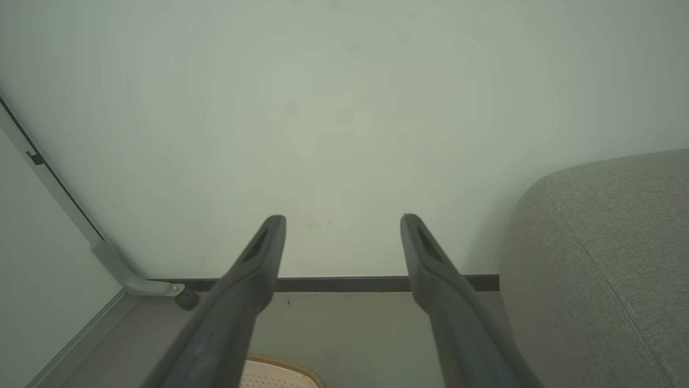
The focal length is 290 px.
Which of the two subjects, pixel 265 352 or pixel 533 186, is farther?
pixel 265 352

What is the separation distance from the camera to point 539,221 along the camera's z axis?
356 mm

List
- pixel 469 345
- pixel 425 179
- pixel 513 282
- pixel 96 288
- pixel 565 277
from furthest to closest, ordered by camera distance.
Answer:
pixel 96 288, pixel 425 179, pixel 513 282, pixel 565 277, pixel 469 345

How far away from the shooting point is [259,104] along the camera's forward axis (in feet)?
1.746

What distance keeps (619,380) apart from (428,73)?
0.414m

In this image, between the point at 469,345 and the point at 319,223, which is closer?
the point at 469,345

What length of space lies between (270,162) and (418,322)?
1.506 feet

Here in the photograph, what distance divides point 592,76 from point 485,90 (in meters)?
0.140

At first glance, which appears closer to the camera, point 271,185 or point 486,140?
point 486,140

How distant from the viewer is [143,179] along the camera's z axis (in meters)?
0.693

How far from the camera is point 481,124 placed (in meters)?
0.460

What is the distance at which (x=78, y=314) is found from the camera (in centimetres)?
73.5

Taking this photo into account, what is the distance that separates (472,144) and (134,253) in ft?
3.116

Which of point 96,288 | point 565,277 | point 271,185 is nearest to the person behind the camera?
point 565,277

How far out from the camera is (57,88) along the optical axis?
2.007 ft

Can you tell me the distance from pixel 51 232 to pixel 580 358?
1056 millimetres

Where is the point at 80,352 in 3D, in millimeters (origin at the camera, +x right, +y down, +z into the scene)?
(-701, 418, 729)

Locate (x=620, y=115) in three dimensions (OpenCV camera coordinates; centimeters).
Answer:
(40.4, -11.5, 40.3)

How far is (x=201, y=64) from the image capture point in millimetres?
518

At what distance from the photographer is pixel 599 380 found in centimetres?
20.1

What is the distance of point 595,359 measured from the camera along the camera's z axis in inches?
8.34

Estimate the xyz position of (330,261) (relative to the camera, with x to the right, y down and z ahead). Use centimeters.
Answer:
(-3.2, 16.4, 69.7)

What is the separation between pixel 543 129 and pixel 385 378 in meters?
0.511
